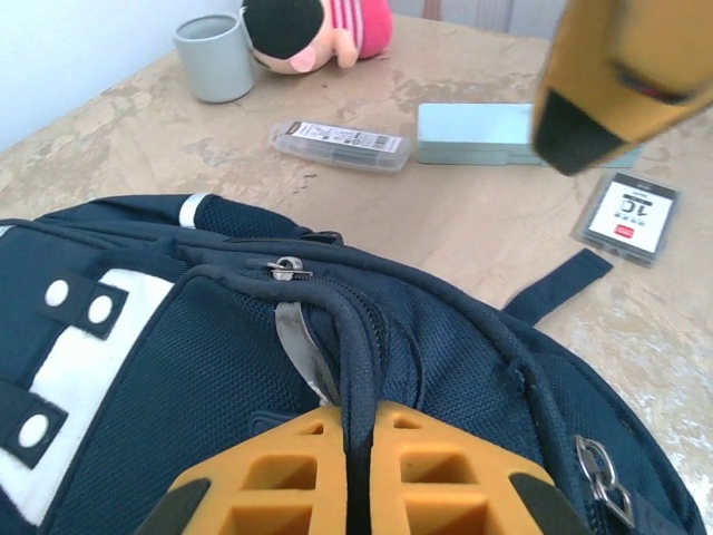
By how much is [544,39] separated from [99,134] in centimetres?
54.7

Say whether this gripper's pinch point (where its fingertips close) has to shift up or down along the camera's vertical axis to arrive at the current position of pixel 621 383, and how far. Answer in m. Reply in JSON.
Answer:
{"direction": "down", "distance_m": 0.036}

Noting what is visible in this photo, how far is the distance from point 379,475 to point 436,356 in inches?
2.47

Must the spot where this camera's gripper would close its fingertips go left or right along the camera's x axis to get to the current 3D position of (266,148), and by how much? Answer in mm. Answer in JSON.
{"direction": "left", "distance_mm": 88}

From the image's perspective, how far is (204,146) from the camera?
0.45 m

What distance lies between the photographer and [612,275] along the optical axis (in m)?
0.31

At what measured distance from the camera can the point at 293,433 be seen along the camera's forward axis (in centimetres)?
7.7

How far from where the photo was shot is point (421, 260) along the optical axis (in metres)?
0.33

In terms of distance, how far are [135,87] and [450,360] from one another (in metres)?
0.56

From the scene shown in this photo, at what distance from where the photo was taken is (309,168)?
1.354ft

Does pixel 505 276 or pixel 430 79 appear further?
pixel 430 79

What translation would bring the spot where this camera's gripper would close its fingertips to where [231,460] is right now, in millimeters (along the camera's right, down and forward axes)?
(-21, -4, -25)

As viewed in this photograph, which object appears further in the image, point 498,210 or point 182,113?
point 182,113

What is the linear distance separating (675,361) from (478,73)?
376mm

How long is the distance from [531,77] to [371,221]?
0.948 feet

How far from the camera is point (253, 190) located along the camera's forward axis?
398 mm

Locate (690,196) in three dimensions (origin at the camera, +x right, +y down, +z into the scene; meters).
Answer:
(0.282, -0.059, 0.361)

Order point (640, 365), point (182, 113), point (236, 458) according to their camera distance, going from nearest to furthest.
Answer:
point (236, 458)
point (640, 365)
point (182, 113)

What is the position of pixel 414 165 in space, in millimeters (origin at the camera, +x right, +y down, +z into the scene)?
(58, -95, 408)

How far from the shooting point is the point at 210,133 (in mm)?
461

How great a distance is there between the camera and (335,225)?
36.4cm

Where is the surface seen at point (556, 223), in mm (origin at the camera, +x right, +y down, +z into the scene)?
(164, -35, 351)

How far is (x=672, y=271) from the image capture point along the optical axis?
1.028 ft

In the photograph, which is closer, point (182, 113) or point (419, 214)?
point (419, 214)

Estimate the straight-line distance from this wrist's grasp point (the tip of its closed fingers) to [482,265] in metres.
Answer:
0.26

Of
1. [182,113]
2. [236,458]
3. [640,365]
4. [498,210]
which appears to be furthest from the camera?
[182,113]

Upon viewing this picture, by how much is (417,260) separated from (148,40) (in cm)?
55.9
